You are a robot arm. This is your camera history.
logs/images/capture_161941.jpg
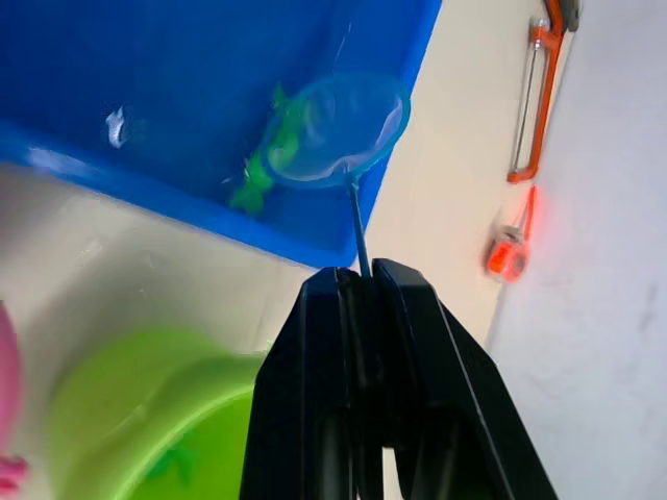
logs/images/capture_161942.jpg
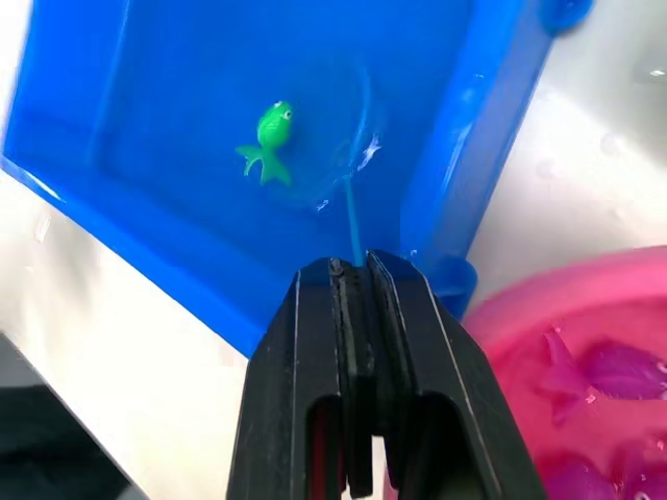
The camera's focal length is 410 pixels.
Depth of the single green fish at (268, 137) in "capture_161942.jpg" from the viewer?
Roughly 17.6 cm.
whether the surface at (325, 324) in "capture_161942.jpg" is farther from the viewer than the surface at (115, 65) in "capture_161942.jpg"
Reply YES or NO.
NO
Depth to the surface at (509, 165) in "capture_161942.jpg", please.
Looks like 15.7 cm.
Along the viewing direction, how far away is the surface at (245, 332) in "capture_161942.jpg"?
12.5 cm, roughly.
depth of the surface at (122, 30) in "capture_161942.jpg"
About 24.2 cm from the camera.
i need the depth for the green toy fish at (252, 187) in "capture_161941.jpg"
The camera is 21.9 cm from the green toy fish at (252, 187) in "capture_161941.jpg".
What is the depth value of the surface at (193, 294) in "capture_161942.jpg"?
Somewhere near 14.3 cm.
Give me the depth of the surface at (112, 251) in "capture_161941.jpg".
I'd estimate 18.7 cm.
